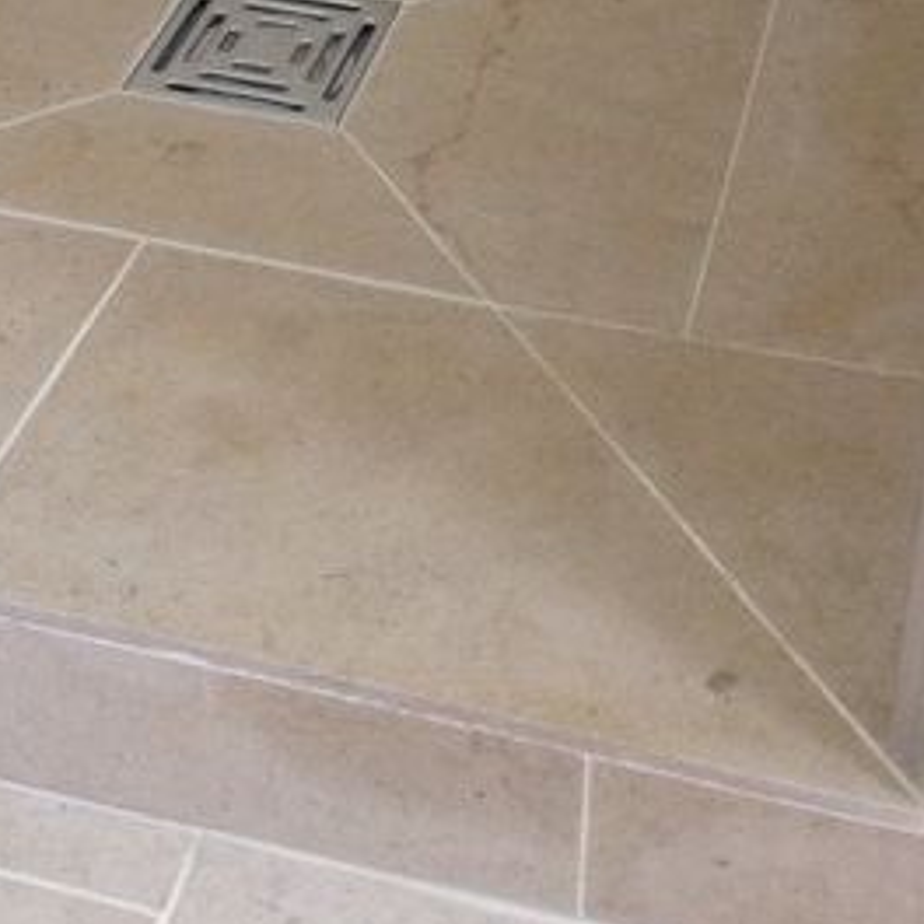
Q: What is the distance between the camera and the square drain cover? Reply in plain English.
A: The camera is 1.94 metres from the square drain cover.
